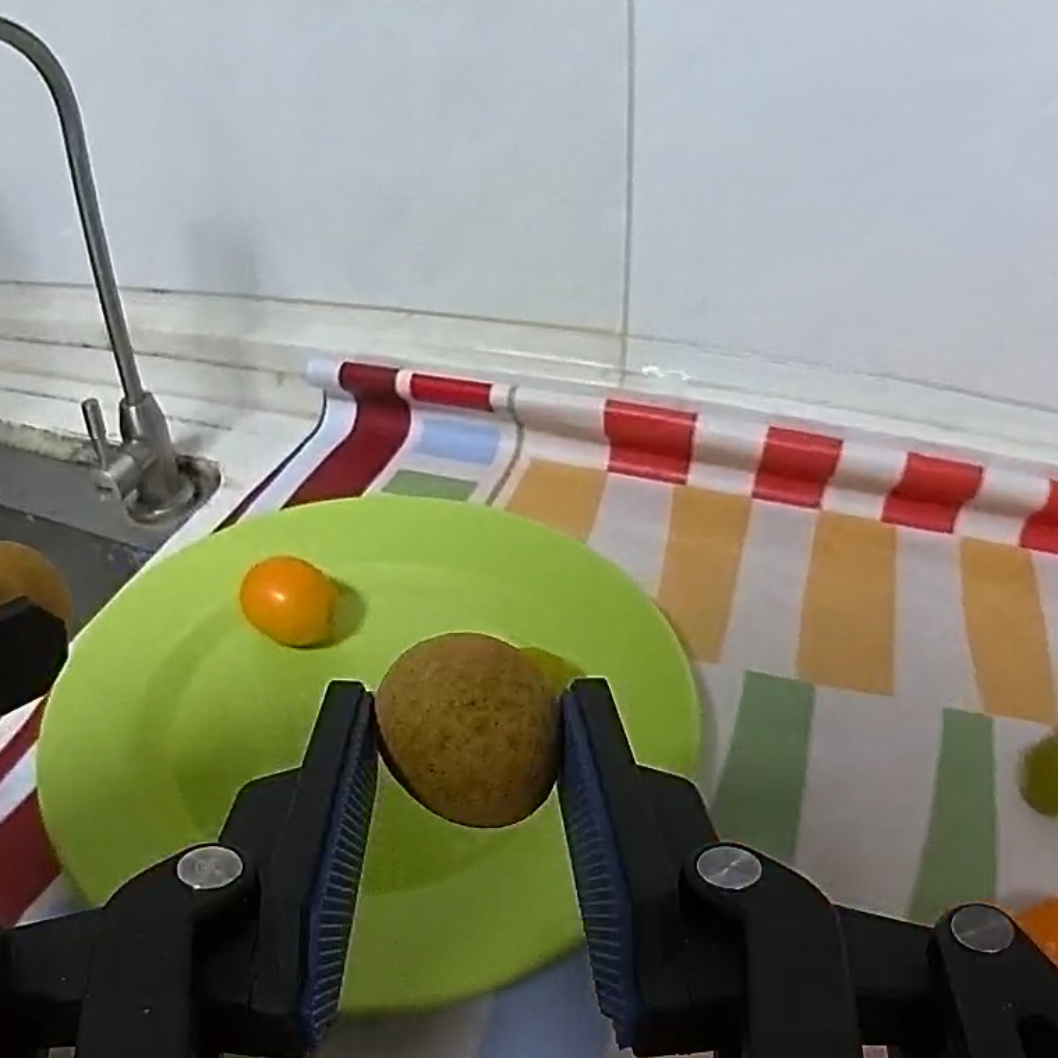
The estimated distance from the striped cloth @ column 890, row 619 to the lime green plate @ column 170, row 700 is 11.0 inches.
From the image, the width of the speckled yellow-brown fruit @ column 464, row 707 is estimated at 0.9 inches.
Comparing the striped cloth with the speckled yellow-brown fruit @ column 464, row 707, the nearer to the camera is the speckled yellow-brown fruit.
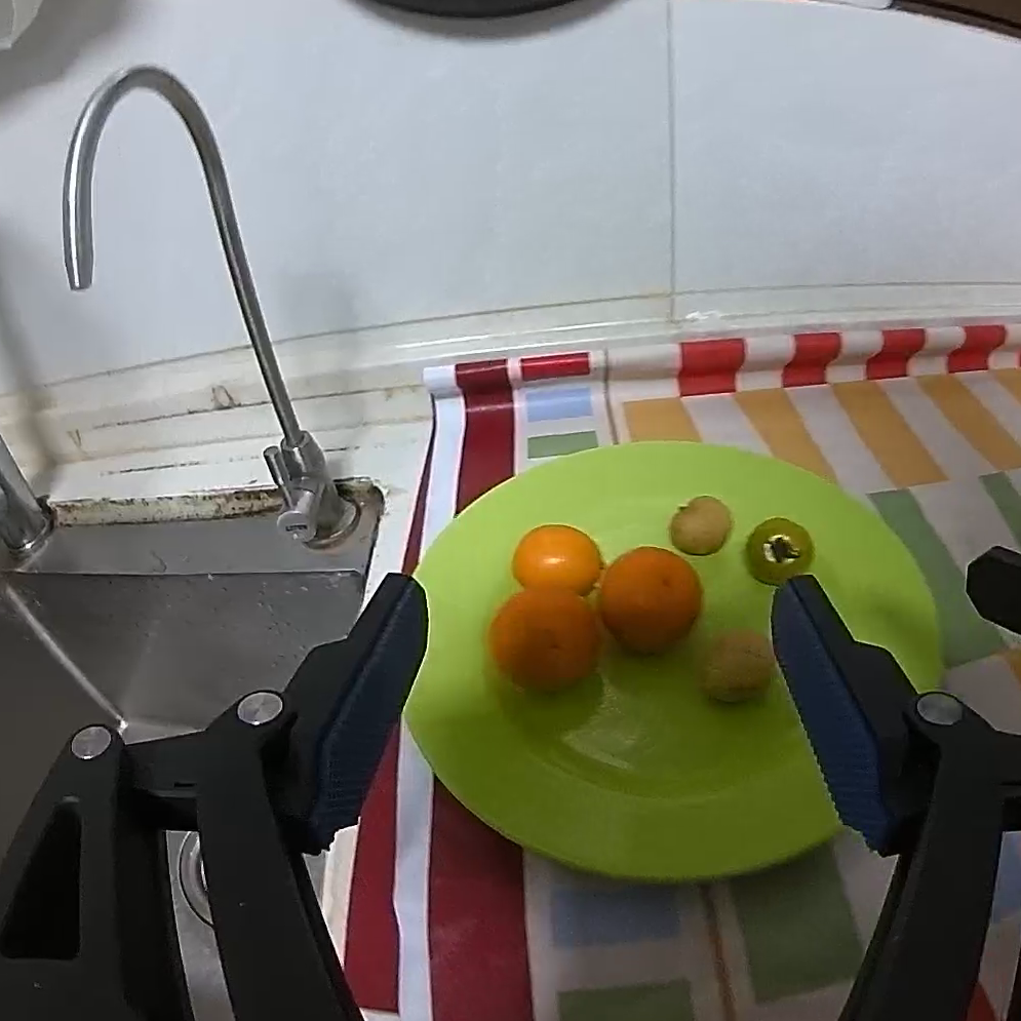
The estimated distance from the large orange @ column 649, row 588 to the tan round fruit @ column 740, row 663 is 1.7 inches.
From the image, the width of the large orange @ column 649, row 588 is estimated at 1.6 inches.
